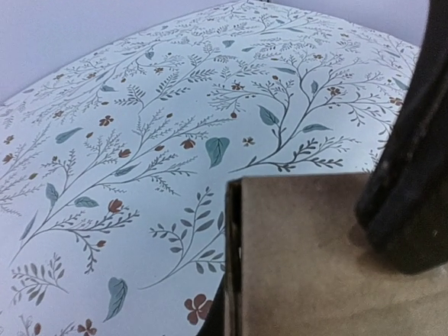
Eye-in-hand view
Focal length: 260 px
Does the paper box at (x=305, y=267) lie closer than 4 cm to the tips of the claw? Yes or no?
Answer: no
